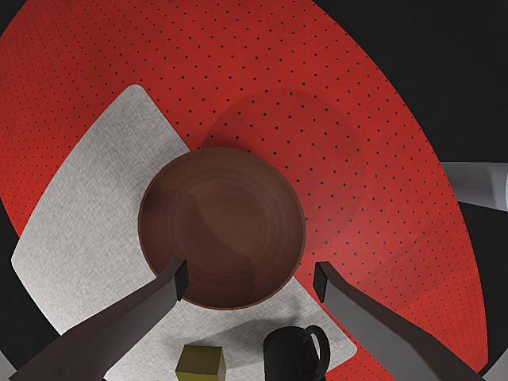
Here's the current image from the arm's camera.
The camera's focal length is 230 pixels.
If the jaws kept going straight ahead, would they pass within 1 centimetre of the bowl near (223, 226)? Nope
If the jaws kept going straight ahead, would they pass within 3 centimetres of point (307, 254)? Nope
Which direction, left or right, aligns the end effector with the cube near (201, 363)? Left
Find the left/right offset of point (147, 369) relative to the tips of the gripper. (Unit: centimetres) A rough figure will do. Left: 17 centimetres
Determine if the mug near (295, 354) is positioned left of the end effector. Nope
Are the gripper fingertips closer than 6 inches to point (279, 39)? Nope
